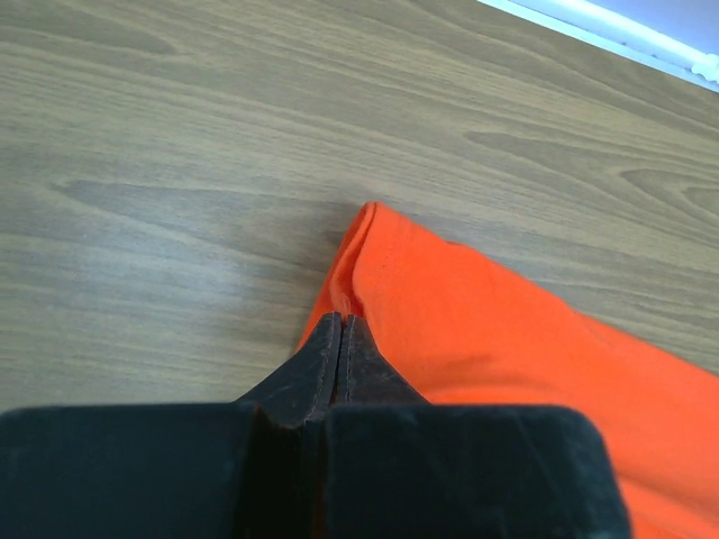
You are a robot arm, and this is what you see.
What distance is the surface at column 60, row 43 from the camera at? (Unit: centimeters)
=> approximately 19.0 cm
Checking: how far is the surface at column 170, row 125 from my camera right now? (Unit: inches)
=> approximately 7.9 in
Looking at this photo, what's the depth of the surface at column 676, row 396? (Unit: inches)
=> approximately 10.3 in
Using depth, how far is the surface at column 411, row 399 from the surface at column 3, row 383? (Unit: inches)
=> approximately 7.9 in
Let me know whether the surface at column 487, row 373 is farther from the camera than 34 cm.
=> no
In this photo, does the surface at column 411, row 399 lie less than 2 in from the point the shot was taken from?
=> no
